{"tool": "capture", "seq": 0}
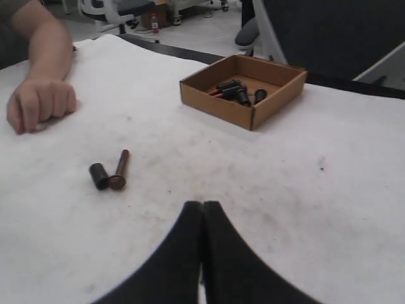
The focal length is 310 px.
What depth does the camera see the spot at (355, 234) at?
30.7 centimetres.
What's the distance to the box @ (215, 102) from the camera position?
48.0 centimetres.
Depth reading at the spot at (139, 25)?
348.9 centimetres.
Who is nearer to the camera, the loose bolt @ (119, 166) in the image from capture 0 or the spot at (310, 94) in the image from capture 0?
The loose bolt @ (119, 166) in the image from capture 0.
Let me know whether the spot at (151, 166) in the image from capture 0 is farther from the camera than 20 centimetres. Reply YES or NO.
YES.
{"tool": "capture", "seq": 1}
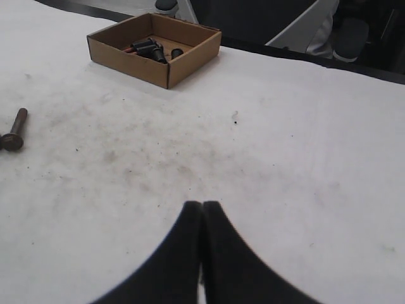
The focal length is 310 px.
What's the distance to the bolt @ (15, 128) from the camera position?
33.9 centimetres.
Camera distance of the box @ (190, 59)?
46.3 centimetres.
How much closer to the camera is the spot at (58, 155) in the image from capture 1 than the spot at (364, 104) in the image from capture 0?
17.9 centimetres.
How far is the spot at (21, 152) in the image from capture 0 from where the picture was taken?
44.2 centimetres.
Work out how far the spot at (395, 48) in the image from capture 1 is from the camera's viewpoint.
172.8 centimetres.
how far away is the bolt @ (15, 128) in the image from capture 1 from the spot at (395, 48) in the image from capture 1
194.0 centimetres.
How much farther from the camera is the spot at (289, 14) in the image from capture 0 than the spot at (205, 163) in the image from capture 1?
42.8 centimetres.
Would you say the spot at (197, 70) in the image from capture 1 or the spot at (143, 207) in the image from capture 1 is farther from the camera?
The spot at (197, 70) in the image from capture 1.
